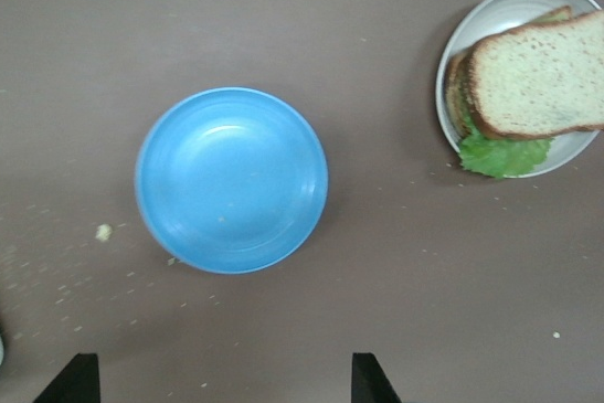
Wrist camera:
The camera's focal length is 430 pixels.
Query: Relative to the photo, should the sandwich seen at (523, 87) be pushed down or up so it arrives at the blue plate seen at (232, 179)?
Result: down
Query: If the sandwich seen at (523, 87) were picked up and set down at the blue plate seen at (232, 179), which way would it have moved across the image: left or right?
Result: left
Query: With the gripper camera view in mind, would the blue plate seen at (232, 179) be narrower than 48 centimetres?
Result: yes
